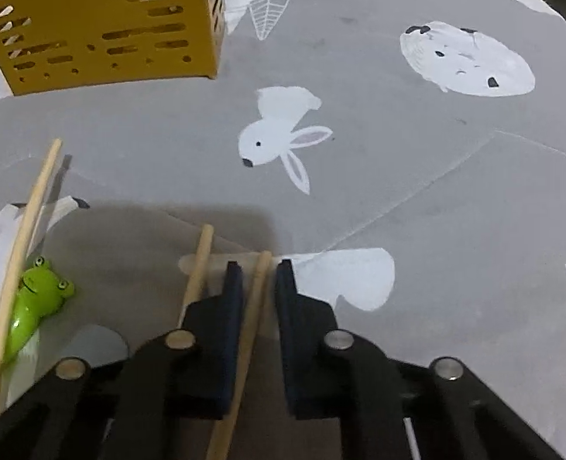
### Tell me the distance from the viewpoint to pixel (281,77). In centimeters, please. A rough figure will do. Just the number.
19

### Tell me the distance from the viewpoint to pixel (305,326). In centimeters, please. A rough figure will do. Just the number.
9

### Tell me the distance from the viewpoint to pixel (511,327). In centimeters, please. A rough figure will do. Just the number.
12

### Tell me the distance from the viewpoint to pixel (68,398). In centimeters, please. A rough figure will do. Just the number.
6

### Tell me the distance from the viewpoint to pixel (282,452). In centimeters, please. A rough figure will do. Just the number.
10

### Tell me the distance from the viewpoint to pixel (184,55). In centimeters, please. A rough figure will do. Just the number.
18

